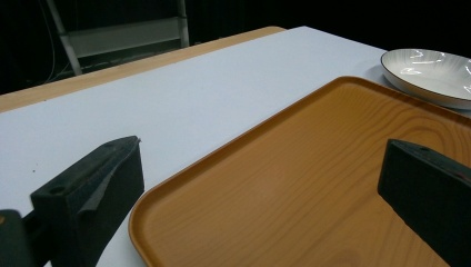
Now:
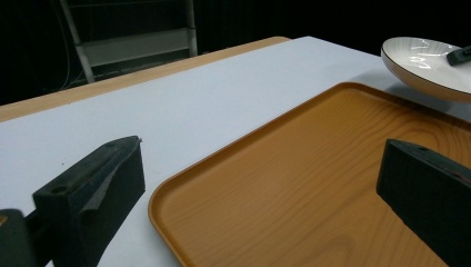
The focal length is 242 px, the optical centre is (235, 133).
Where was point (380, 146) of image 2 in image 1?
[382, 146]
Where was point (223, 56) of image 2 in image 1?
[215, 47]
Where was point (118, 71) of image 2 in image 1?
[106, 62]
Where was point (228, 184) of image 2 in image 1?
[219, 192]
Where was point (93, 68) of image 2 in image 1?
[80, 59]
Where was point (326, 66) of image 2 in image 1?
[323, 58]
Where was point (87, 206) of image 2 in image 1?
on the gripper
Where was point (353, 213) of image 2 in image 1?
[357, 223]
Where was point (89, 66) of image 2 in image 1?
[75, 57]
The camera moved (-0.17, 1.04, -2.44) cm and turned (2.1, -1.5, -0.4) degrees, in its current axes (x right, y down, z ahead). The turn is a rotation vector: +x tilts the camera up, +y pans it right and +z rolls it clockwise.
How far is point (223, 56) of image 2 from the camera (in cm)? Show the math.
Match in image 1: (215, 47)
Lens distortion: small
Without the rotation = (215, 47) rotated by (-2.1, 1.5, 0.4) degrees = (222, 57)
Disparity in x = 222 - 223 = -1 px, too small to triangulate
Depth ≈ 56.0 cm
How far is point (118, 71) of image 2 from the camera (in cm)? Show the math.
Match in image 1: (106, 62)
Lens distortion: small
Without the rotation = (106, 62) rotated by (-2.1, 1.5, 0.4) degrees = (116, 72)
Disparity in x = 116 - 118 = -2 px, too small to triangulate
Depth ≈ 162.8 cm
